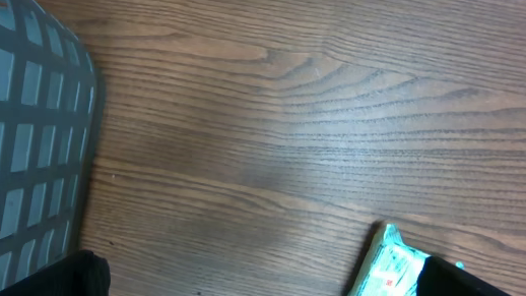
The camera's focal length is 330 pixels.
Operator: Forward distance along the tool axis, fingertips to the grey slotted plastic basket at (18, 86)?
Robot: 9.2 centimetres along the approach axis.
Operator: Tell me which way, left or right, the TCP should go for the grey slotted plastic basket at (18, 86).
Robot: Confirmed: left.
